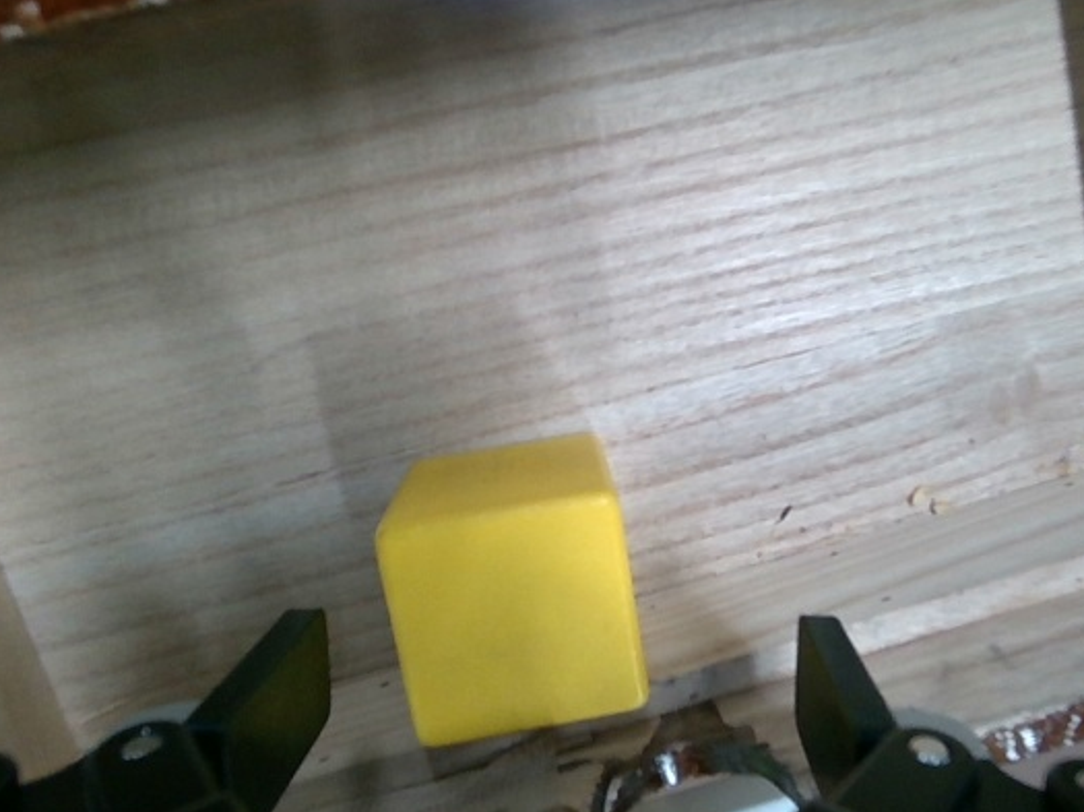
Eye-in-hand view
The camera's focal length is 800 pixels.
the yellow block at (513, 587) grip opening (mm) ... 47
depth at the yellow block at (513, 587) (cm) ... 15.4
